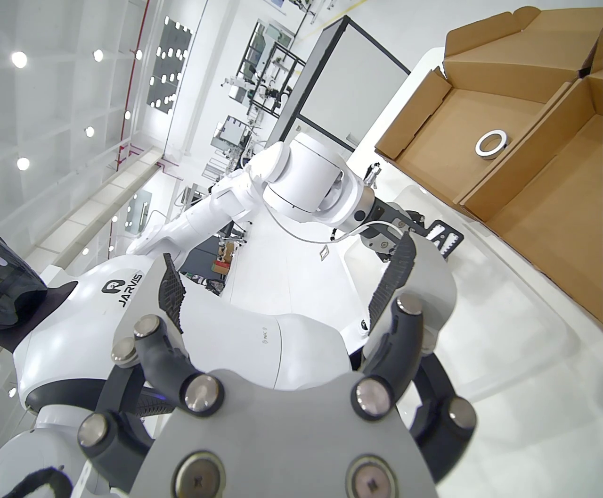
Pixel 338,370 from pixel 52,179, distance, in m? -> 6.1
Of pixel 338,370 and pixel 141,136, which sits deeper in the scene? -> pixel 141,136
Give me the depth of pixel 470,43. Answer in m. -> 0.4
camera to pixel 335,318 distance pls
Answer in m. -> 1.8
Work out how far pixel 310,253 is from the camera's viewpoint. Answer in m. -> 2.6
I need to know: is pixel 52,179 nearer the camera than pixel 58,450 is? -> no
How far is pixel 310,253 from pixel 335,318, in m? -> 0.9
